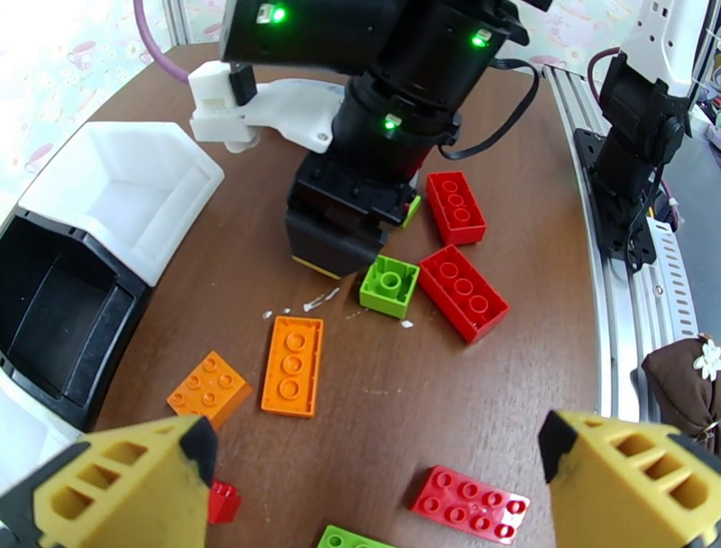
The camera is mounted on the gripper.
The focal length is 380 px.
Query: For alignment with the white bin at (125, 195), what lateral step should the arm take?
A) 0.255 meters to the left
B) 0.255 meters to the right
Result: A
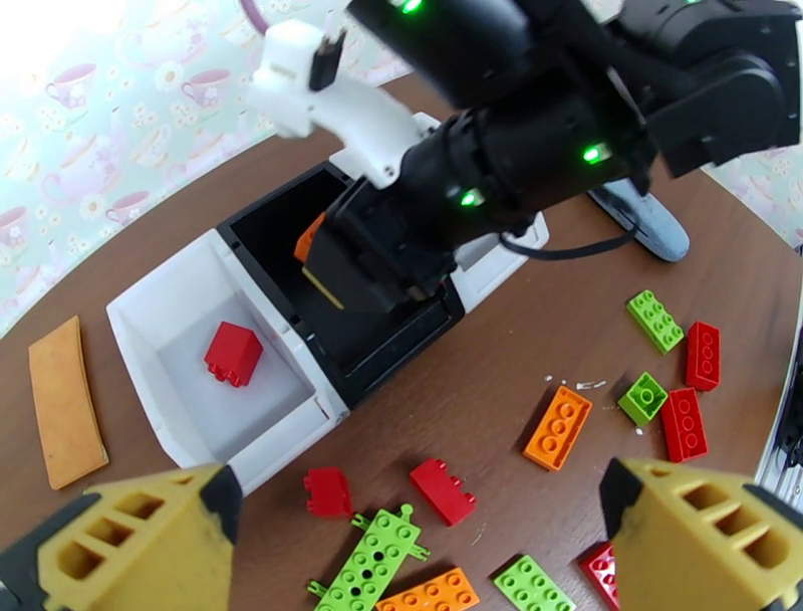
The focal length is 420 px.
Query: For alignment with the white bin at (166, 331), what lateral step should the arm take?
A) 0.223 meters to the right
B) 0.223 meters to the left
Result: B
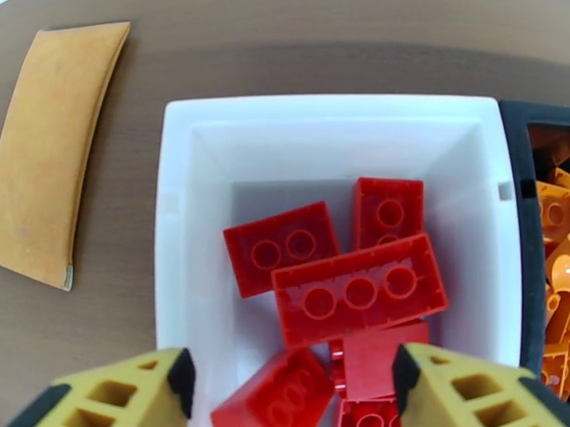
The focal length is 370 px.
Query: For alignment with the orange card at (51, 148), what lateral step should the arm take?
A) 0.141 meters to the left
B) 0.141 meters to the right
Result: A
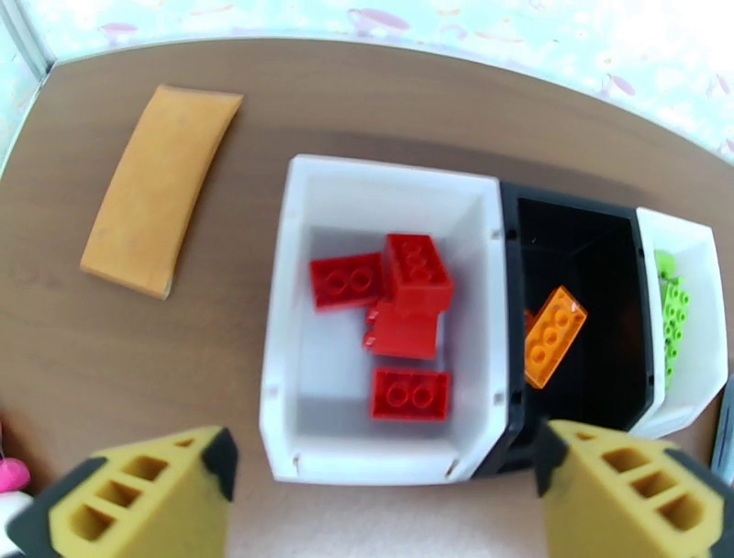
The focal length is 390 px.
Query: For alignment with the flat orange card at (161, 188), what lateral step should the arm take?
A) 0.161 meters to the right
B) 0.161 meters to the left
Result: B
